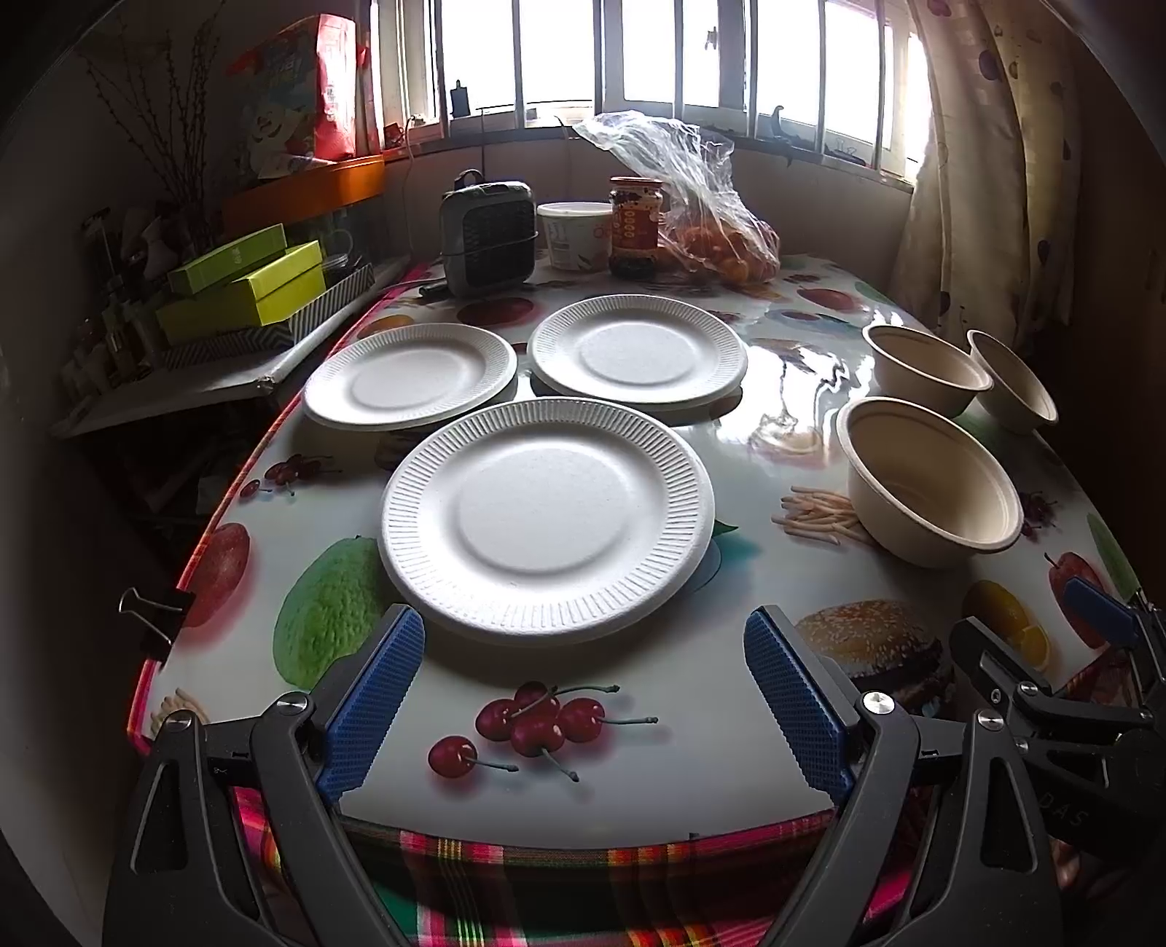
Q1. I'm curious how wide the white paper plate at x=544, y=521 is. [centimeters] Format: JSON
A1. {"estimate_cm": 17}

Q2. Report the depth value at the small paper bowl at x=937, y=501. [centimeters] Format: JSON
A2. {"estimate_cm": 22}

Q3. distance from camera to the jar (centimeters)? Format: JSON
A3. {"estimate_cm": 45}

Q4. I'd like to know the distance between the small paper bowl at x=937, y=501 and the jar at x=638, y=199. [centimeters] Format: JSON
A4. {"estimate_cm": 45}

